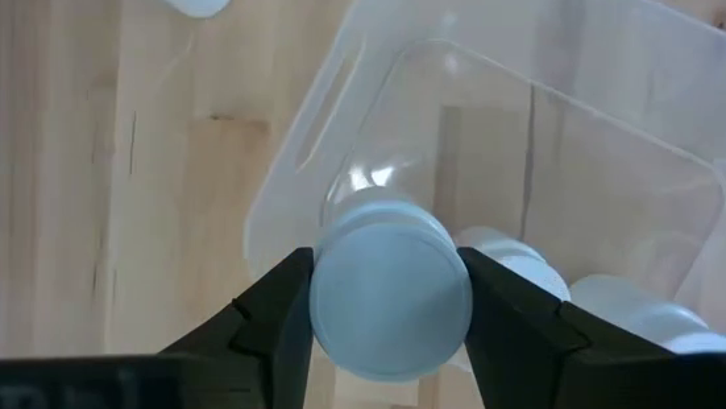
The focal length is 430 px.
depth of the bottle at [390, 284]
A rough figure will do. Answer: About 9 cm
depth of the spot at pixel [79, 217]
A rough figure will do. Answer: About 24 cm
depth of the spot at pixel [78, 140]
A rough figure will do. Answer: About 24 cm
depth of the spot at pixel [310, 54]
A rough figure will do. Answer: About 22 cm
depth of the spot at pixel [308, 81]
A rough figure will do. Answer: About 23 cm
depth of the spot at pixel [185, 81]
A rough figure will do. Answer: About 23 cm
